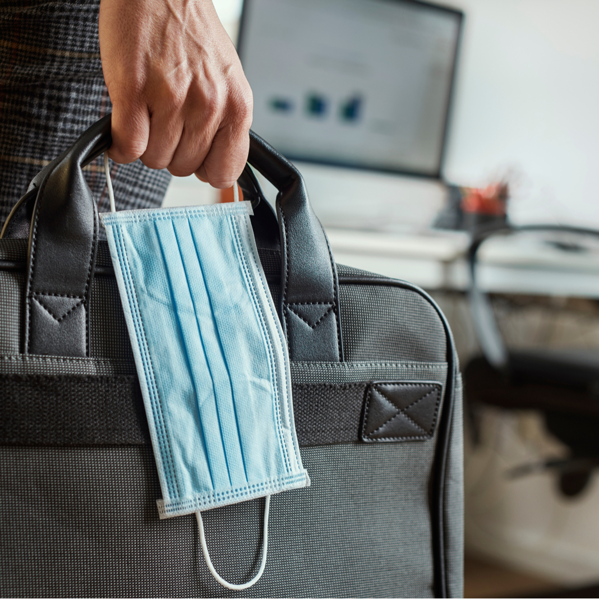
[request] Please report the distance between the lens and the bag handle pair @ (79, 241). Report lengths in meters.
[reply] Roughly 0.516 meters from the viewpoint.
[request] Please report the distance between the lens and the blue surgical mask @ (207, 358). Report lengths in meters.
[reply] Roughly 0.544 meters from the viewpoint.
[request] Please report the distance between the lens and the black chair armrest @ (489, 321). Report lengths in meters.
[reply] Roughly 1.281 meters from the viewpoint.
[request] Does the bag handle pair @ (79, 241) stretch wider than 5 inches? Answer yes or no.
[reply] Yes.
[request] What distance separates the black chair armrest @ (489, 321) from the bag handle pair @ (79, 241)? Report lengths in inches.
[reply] The distance is about 34.5 inches.
